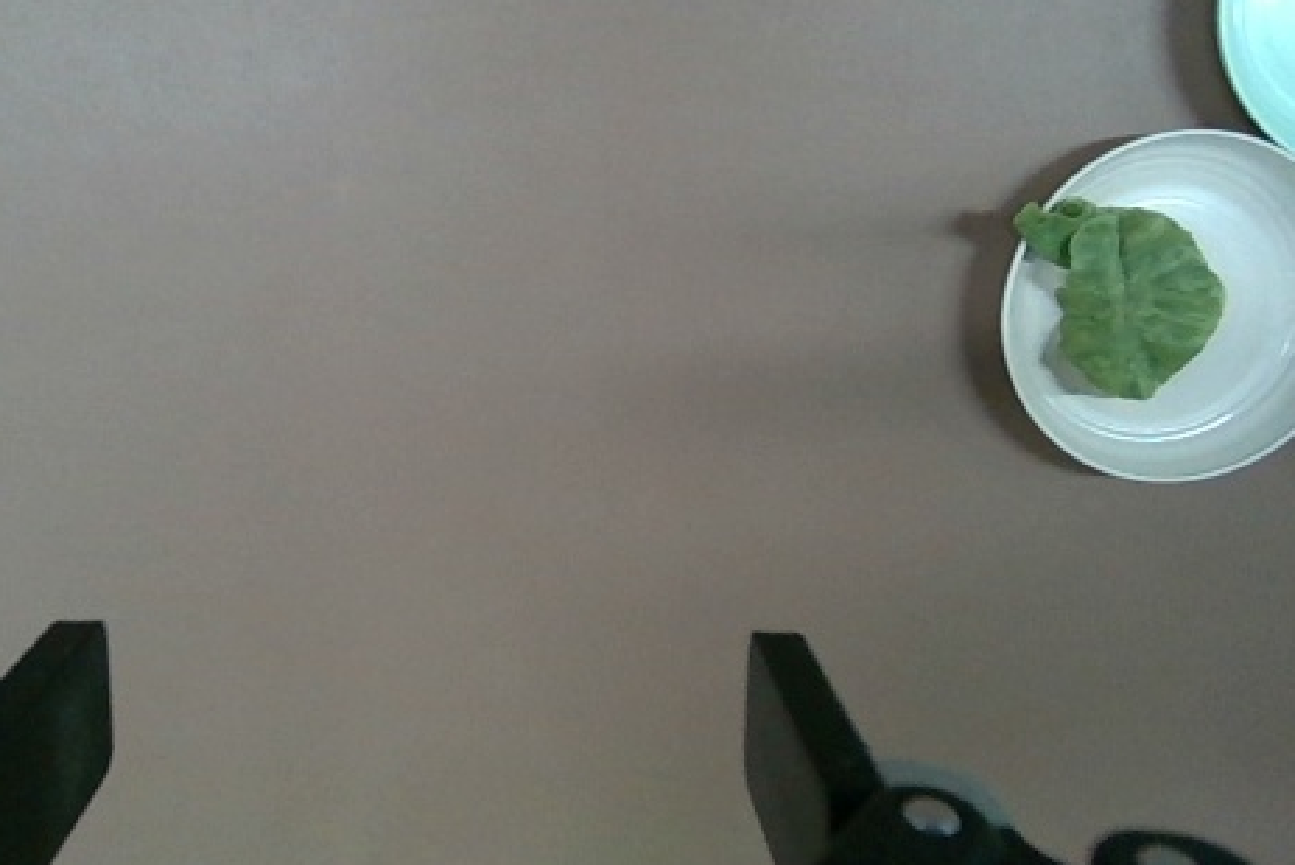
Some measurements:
To grasp the lettuce at (x=1139, y=298), the gripper must open about 8 cm.
Looking through the camera, the lettuce at (x=1139, y=298) is about 60 cm away.
